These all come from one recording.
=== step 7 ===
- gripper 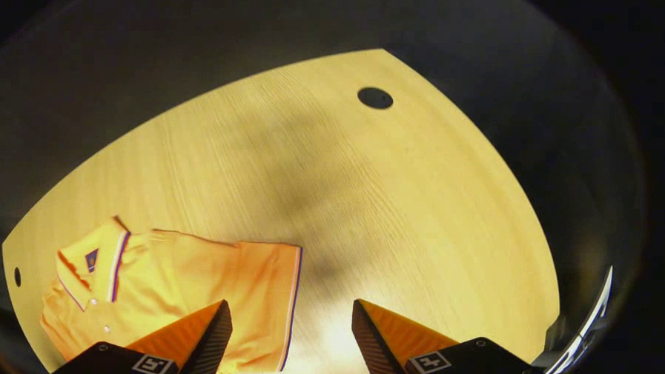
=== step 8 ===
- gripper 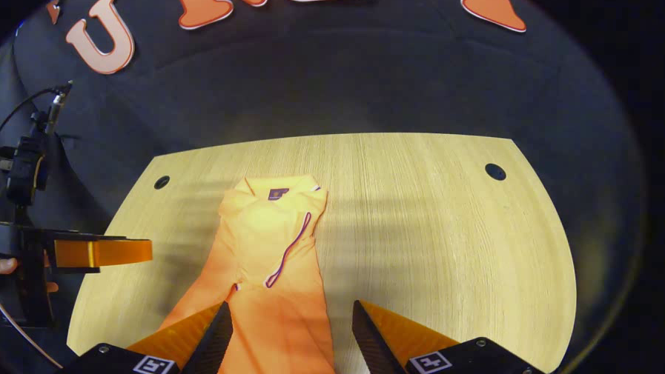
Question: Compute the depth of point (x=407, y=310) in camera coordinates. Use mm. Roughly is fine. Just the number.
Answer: 272

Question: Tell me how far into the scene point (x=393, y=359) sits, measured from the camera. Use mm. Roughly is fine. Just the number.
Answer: 74

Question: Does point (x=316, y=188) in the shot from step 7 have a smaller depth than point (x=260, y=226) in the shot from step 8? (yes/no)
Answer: yes

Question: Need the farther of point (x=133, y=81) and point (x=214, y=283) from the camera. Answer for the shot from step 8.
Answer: point (x=133, y=81)

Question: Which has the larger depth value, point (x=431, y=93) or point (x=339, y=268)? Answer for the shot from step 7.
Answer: point (x=431, y=93)

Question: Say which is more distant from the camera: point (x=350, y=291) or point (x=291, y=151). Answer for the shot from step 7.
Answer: point (x=291, y=151)

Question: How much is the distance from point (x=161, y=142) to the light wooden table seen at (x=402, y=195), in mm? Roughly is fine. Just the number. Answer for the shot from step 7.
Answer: 335

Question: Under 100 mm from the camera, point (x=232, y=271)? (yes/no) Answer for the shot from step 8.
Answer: no

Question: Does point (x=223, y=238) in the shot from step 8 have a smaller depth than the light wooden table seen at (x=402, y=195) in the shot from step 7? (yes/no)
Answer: no

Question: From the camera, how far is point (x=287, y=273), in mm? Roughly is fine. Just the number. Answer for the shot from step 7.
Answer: 215

